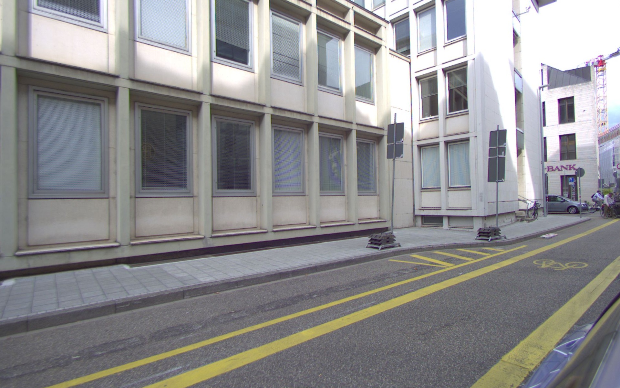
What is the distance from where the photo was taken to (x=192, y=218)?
8585mm

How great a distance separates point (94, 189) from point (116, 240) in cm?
121

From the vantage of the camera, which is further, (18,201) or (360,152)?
(360,152)

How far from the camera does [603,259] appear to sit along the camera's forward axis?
751 centimetres

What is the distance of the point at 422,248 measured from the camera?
9899 millimetres

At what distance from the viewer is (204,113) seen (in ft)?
28.1

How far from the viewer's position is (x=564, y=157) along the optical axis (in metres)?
33.3

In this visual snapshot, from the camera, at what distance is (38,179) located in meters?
6.58

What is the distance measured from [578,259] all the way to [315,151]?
7.54 metres

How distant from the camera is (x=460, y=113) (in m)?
14.2

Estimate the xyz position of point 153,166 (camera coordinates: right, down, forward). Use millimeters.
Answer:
(-6185, -923, 12975)

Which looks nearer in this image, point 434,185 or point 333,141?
point 333,141

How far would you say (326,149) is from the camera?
481 inches

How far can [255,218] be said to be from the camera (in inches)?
385

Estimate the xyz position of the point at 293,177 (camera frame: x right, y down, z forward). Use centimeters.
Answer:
(-43, -41, 1092)

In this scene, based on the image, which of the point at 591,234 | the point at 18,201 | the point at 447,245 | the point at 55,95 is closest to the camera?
the point at 18,201

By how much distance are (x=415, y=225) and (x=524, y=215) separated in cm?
704

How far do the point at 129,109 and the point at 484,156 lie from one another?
1297cm

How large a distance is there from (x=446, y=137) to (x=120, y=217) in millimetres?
13081

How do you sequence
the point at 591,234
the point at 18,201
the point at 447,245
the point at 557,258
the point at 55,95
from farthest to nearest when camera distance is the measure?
the point at 591,234
the point at 447,245
the point at 557,258
the point at 55,95
the point at 18,201

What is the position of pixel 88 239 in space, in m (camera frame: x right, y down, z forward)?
(-4.83, 1.05, 7.11)

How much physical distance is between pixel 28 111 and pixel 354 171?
31.0 feet

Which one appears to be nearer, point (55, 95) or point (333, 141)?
point (55, 95)
